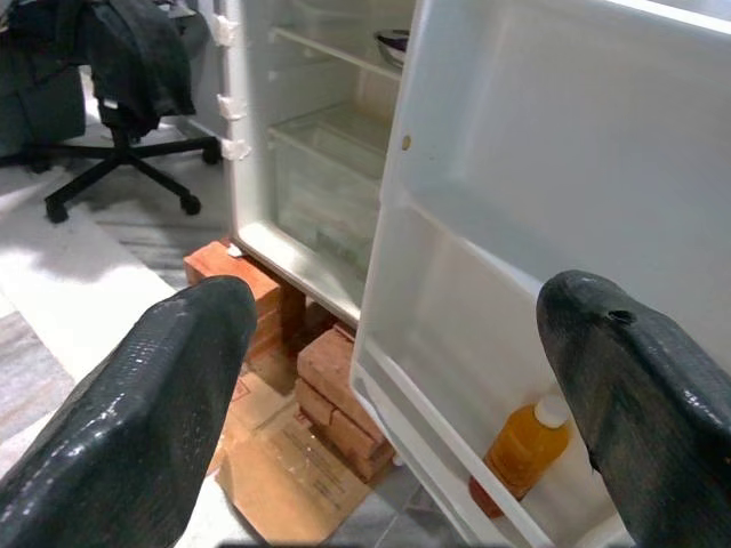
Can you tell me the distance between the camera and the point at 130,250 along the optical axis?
1.28 metres

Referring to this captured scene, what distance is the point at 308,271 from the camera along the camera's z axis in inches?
36.67

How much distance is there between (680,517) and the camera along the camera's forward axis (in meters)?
0.06

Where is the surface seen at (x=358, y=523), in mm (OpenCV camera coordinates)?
(-18, 450, 830)

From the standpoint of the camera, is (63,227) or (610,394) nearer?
(610,394)

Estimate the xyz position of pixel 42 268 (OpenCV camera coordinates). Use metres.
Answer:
(-0.831, -0.008, 1.188)

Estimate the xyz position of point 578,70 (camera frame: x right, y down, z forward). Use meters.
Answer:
(0.158, -0.152, 0.348)

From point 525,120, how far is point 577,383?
1.191 ft

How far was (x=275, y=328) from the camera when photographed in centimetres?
103.8

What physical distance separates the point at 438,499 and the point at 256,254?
0.59 metres

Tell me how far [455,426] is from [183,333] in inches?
22.77

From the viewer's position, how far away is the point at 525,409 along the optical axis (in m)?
0.49

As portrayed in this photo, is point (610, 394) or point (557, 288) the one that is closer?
point (610, 394)

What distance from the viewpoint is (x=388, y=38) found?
704 millimetres

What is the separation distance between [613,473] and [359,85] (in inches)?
41.29

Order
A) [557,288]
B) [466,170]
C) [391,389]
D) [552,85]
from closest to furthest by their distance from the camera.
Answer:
[557,288]
[552,85]
[466,170]
[391,389]

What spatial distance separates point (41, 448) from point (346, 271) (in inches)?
34.89

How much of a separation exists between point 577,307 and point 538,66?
13.84 inches

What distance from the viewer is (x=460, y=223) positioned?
443mm

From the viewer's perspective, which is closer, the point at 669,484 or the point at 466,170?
the point at 669,484

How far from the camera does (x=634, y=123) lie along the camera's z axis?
327mm

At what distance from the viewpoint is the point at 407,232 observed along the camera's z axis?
515mm

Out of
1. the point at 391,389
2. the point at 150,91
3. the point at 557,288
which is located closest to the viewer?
the point at 557,288
